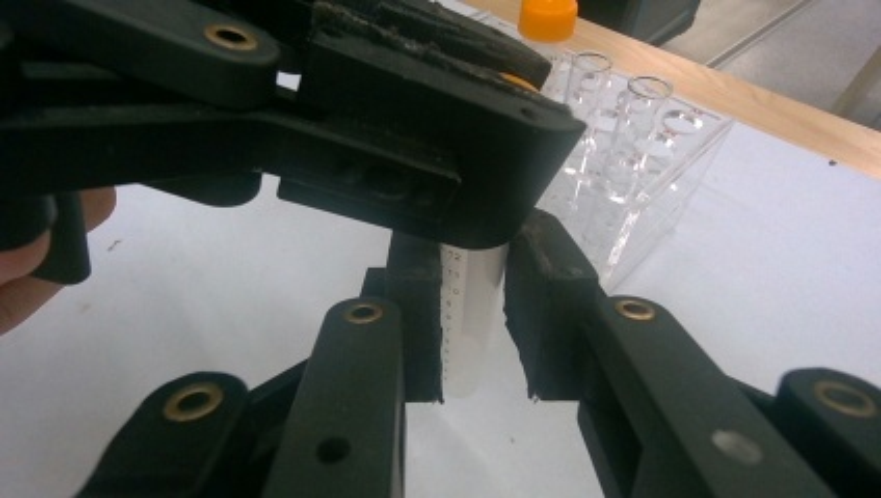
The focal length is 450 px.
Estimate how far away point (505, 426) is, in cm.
18.7
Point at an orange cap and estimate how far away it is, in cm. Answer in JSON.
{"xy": [545, 25], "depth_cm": 16.3}
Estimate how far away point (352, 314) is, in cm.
8.3
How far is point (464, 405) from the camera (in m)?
0.192
